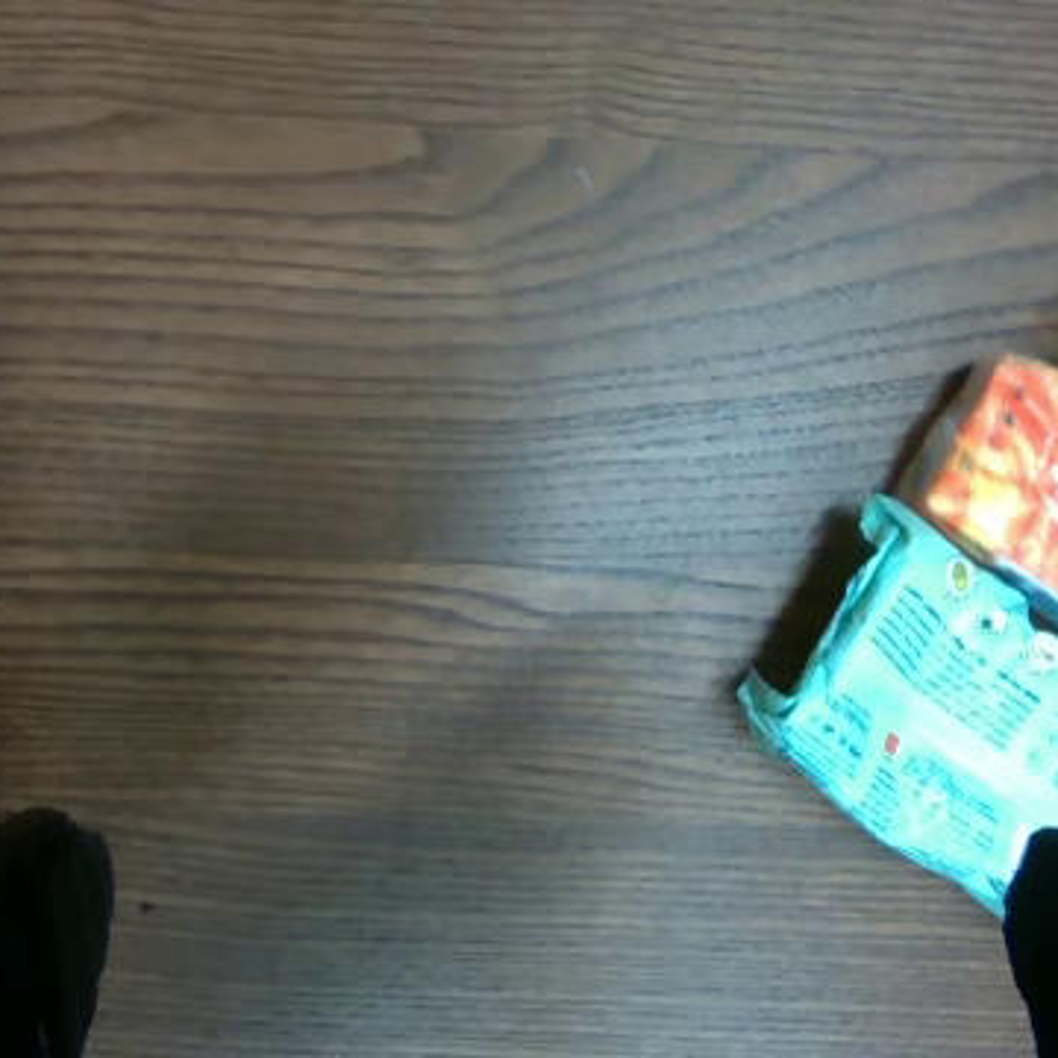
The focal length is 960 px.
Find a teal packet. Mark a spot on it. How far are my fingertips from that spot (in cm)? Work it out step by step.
Where the fingertips would meet: at (540, 871), depth ≈ 9.5 cm
Teal packet: at (968, 730), depth ≈ 25.0 cm
Ahead = object depth − fingertip depth = 25.0 − 9.5 = 15.5 cm
Right of the fingertips ≈ 11.1 cm
Down from the fingertips ≈ 1.8 cm
Total distance = √(ahead² + right² + down²) = √(15.5² + 11.1² + 1.8²) = 19.1 cm
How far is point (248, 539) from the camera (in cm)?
26.4
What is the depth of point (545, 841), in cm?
26.8
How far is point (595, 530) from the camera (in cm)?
26.8
